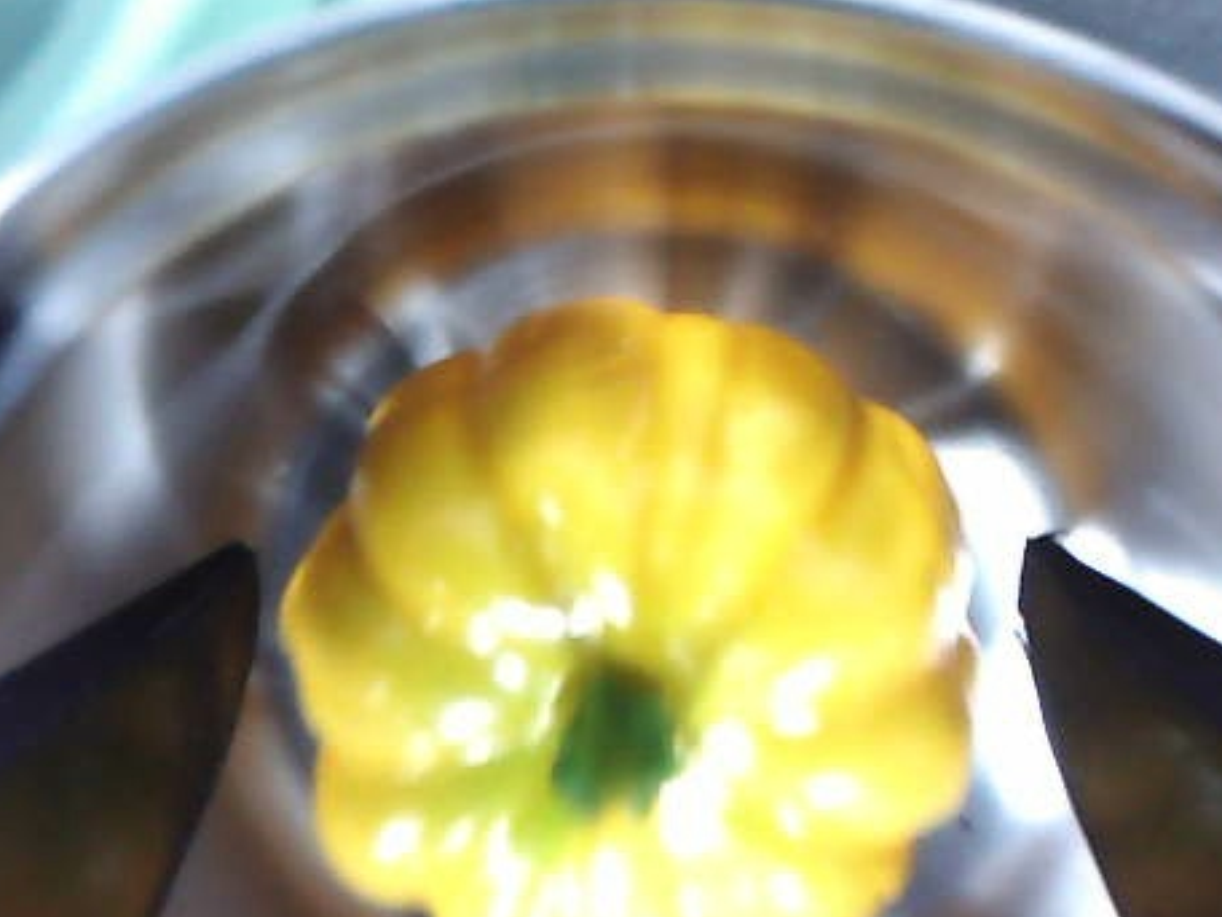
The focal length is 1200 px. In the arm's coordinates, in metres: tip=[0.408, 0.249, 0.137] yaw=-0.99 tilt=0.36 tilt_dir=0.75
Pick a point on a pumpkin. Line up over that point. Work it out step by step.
Pumpkin: at (633, 631)
Going straight down, the gripper lands at: (647, 581)
Error right in the image ≈ -0.001 m
Error up in the image ≈ -0.002 m
Image right, in the arm's axes = (cos(yaw), sin(yaw)) = (cos(-0.99), sin(-0.99)) = (0.549, -0.836)
Image up, in the arm's axes = (-sin(yaw), cos(yaw)) = (0.836, 0.549)
Move = error right × image right + error up × image up = -0.001 × (0.549, -0.836) + (-0.002) × (0.836, 0.549) = (-0.002, 0.000) m
Goal = tip + move = (0.408, 0.249) + (-0.002, 0.000) = (0.406, 0.249) m
Distance to move = √((-0.002)² + 0.000²) = 0.002 m
Lined up to begin with (within 0.02 m)? 0.002 < 0.02, so yes
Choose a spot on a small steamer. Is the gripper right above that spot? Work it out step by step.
Small steamer: at (644, 79)
Going straight down, the gripper lands at: (647, 581)
Error right in the image ≈ 0.000 m
Error up in the image ≈ 0.046 m
Image right, in the arm's axes = (cos(yaw), sin(yaw)) = (cos(-0.99), sin(-0.99)) = (0.549, -0.836)
Image up, in the arm's axes = (-sin(yaw), cos(yaw)) = (0.836, 0.549)
Move = error right × image right + error up × image up = 0.000 × (0.549, -0.836) + 0.046 × (0.836, 0.549) = (0.038, 0.025) m
Goal = tip + move = (0.408, 0.249) + (0.038, 0.025) = (0.446, 0.274) m
Distance to move = √(0.038² + 0.025²) = 0.045 m
Lined up (within 0.02 m)? 0.045 ≥ 0.02, so no
